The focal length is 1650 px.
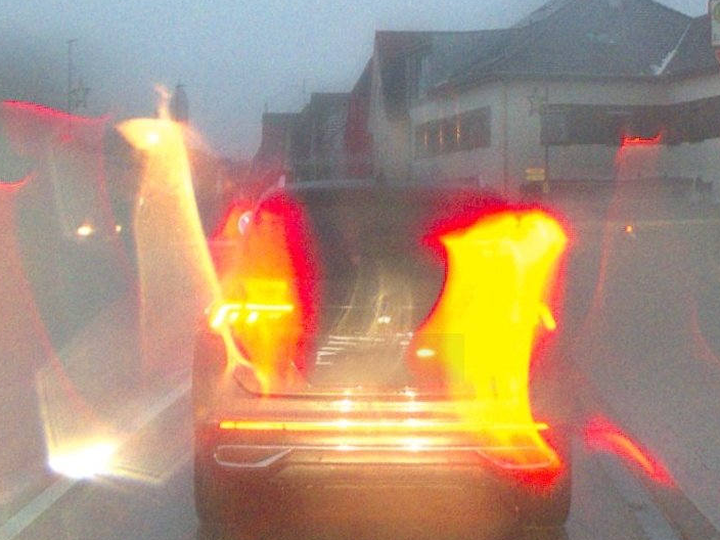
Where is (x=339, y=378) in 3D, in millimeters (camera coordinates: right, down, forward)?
(-95, 451, 7231)

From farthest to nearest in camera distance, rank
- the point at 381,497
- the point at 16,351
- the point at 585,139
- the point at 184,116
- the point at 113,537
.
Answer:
1. the point at 585,139
2. the point at 184,116
3. the point at 16,351
4. the point at 113,537
5. the point at 381,497

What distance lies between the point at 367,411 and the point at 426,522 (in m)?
0.53

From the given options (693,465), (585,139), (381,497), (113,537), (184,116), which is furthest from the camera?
(585,139)

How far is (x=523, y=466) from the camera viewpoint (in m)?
7.16

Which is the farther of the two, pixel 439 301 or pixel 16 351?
pixel 16 351

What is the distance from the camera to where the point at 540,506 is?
7296 mm

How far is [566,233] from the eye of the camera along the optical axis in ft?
23.5

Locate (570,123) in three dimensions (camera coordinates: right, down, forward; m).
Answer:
(9.33, -6.22, 73.62)

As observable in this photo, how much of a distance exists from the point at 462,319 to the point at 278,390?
0.86 metres

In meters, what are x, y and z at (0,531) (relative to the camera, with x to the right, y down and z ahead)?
(-1.69, 1.17, 7.74)

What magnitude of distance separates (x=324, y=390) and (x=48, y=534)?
155 centimetres

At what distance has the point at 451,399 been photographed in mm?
7188

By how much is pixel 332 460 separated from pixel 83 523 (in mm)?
1502

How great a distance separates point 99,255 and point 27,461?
119 feet

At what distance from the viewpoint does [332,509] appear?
282 inches

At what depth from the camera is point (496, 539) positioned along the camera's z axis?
7.31 m

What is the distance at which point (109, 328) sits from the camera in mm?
19700

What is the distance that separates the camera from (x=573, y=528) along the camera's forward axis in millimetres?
7531

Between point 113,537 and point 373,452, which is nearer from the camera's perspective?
point 373,452

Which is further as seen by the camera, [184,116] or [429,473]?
[184,116]

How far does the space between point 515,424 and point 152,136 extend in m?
22.7

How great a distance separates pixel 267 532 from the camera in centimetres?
734
